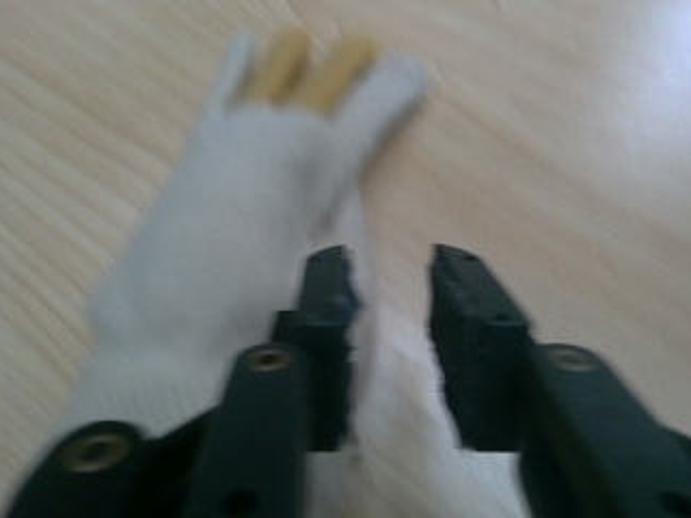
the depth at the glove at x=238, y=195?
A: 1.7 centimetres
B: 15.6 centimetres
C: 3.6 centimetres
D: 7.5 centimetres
B

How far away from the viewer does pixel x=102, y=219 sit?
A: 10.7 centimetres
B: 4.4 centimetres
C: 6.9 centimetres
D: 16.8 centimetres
D

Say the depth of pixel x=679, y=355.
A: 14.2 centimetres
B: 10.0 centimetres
A

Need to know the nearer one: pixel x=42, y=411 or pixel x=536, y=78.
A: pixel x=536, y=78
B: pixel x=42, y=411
B

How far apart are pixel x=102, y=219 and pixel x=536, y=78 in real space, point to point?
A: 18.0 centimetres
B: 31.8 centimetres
A

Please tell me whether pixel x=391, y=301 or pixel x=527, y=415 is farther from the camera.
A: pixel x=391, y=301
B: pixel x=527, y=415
A

